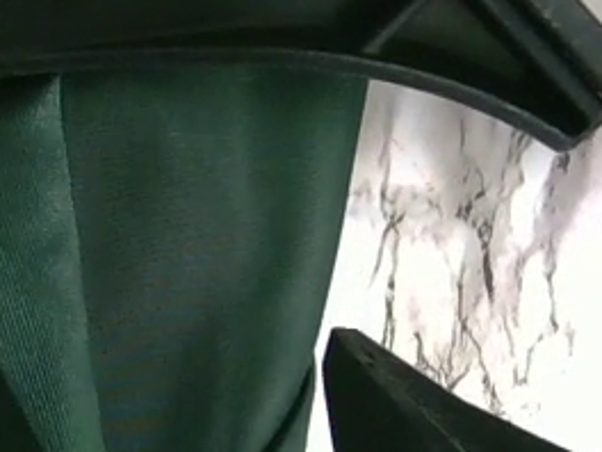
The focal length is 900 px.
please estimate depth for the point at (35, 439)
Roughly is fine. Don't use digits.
one hundred forty-six millimetres
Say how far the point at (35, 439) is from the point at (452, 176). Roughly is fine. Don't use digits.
one hundred fifteen millimetres
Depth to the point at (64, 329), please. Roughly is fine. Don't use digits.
one hundred forty-five millimetres
